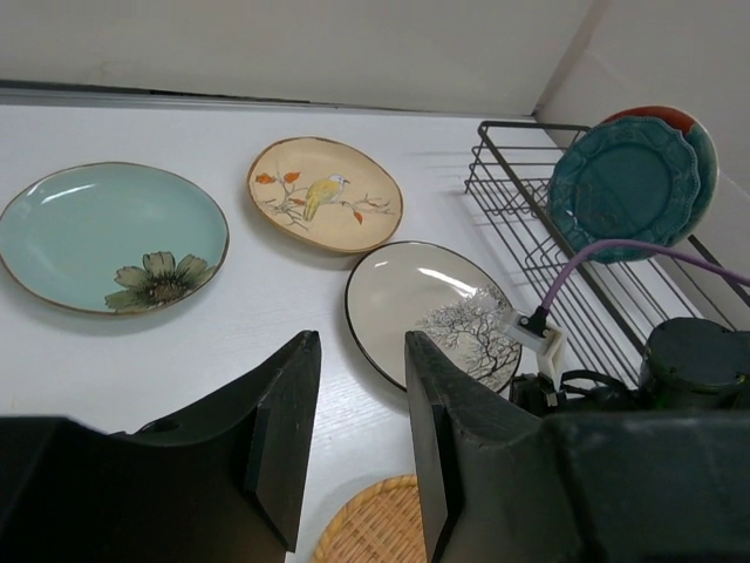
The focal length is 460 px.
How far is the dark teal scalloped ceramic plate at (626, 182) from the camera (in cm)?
60.1
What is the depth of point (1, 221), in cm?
41.0
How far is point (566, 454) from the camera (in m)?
0.03
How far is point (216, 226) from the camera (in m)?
0.49
